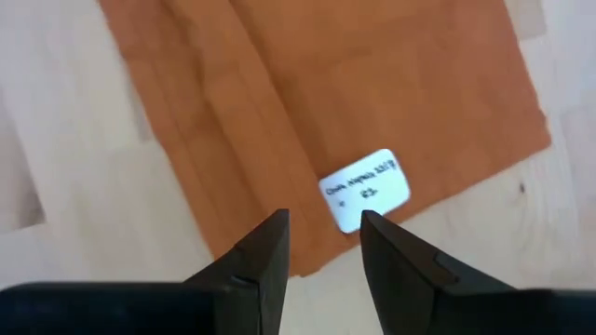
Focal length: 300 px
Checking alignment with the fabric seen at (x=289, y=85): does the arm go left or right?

Left.

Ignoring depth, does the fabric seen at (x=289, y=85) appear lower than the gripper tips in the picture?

No.

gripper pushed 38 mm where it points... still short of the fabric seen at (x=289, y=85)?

Yes.

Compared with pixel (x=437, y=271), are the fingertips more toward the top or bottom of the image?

Top.

